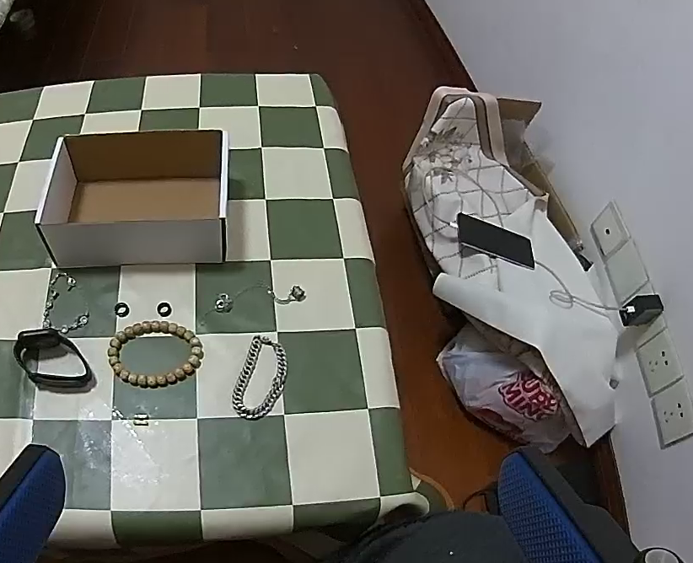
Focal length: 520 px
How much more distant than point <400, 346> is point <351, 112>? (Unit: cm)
35.2
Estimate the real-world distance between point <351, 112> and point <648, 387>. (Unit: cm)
100.5
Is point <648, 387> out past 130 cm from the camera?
no
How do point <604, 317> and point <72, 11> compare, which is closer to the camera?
point <604, 317>
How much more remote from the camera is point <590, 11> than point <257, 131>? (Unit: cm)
25.2
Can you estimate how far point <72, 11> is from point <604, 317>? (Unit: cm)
183.5
